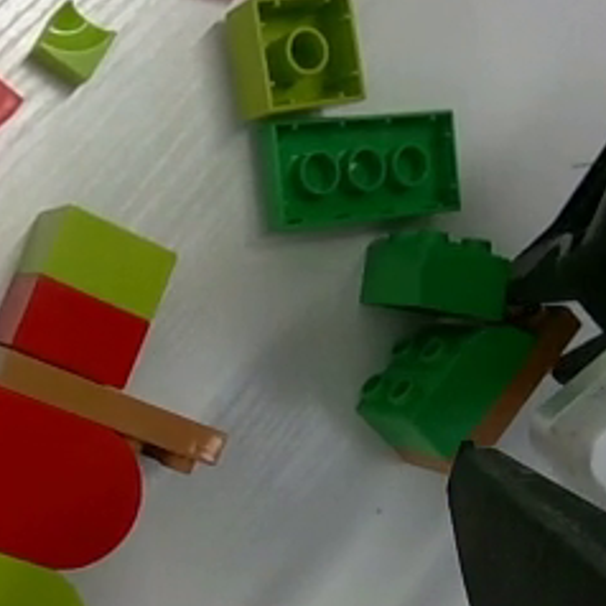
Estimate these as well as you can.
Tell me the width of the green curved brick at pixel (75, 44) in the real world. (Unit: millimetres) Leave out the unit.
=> 18
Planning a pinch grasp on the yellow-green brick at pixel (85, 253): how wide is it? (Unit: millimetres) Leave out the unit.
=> 19
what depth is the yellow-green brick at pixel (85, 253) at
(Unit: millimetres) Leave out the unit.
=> 250
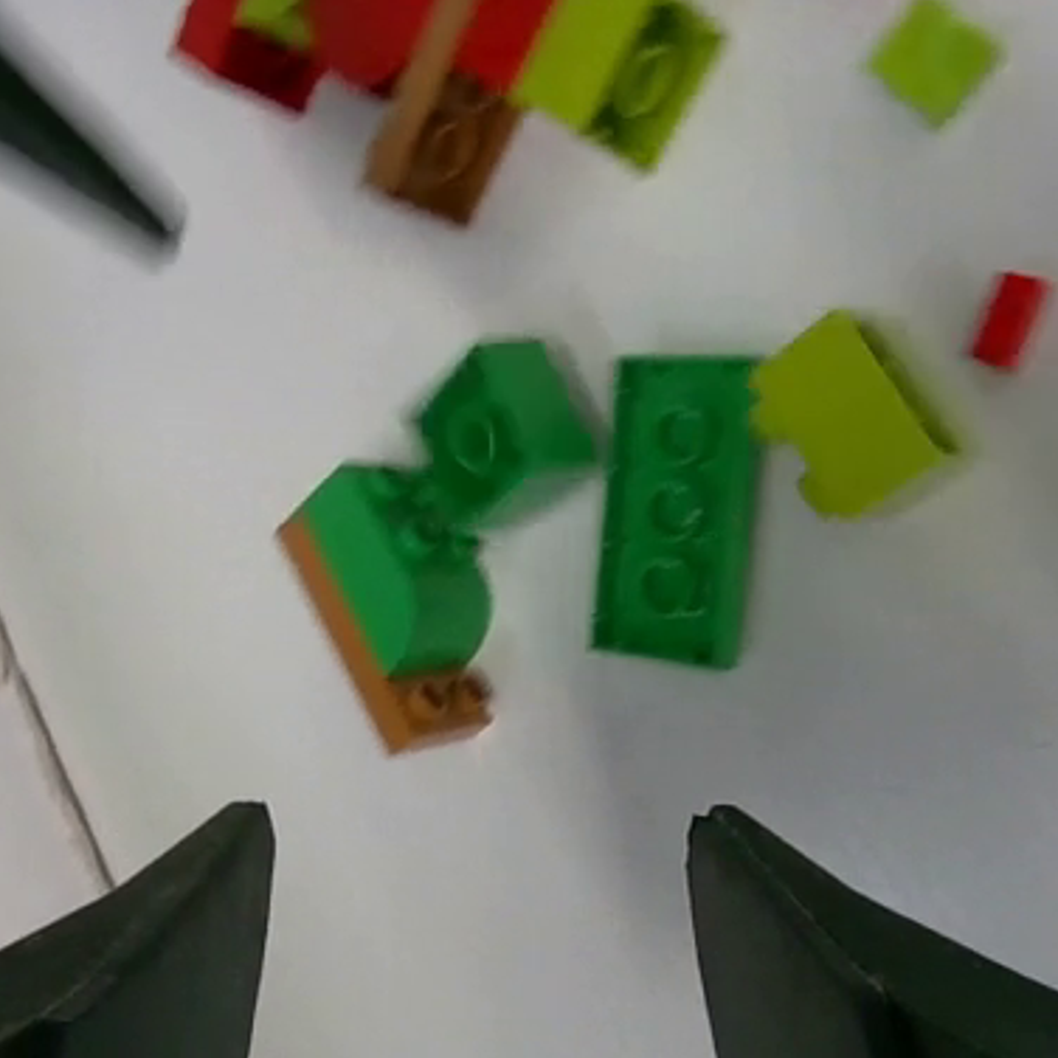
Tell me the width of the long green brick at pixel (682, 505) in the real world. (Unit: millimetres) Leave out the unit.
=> 33
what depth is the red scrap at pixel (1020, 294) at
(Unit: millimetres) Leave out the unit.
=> 193
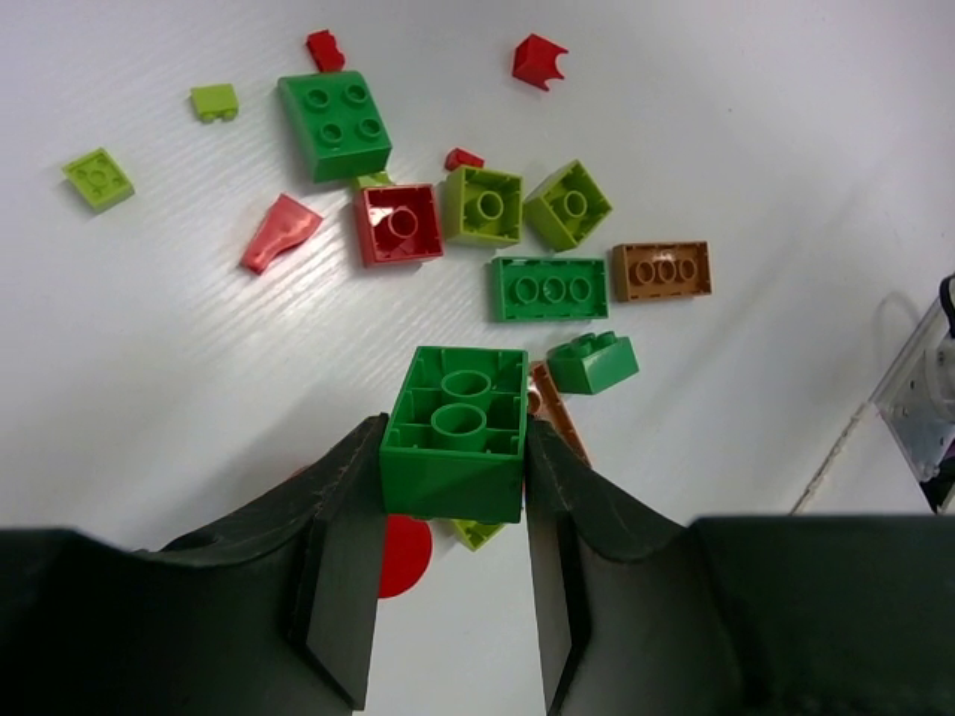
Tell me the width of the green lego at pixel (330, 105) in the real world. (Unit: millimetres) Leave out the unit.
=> 33
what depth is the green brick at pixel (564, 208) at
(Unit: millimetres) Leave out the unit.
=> 286
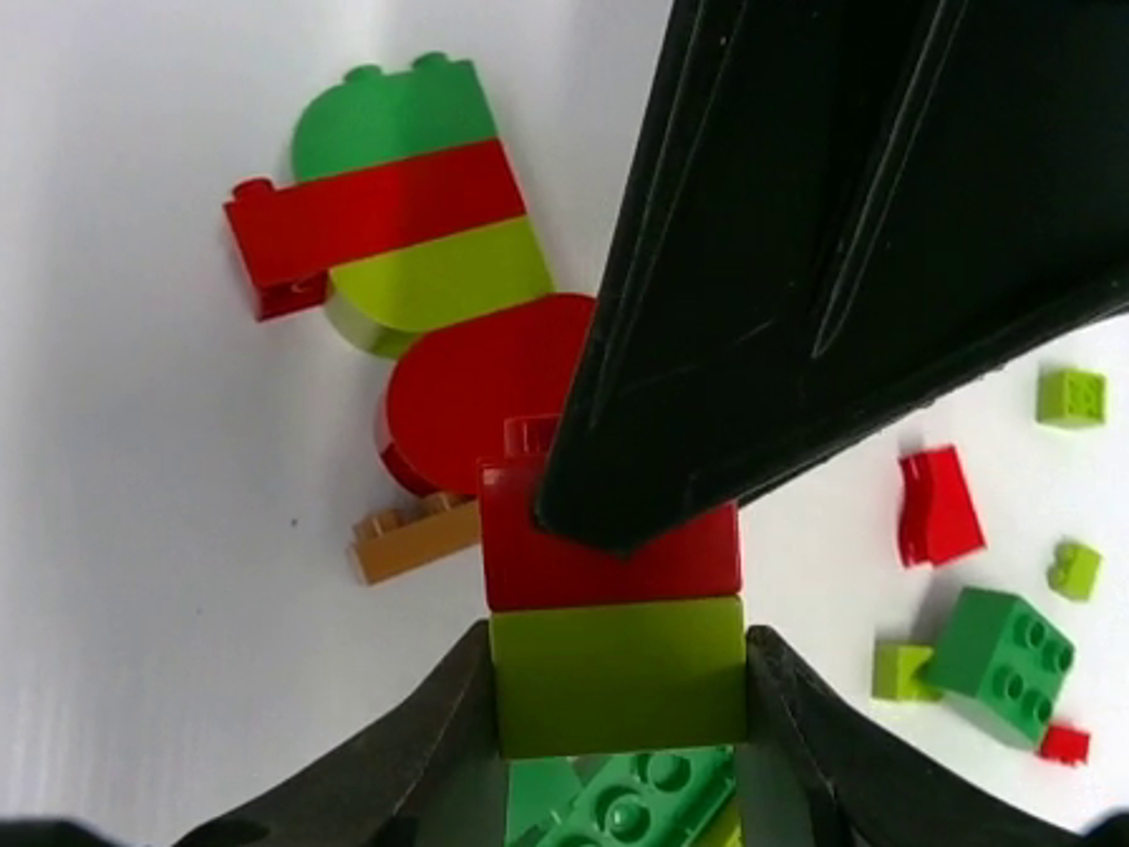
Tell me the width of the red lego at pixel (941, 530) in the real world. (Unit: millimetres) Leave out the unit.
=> 20
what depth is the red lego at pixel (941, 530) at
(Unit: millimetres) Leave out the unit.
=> 282
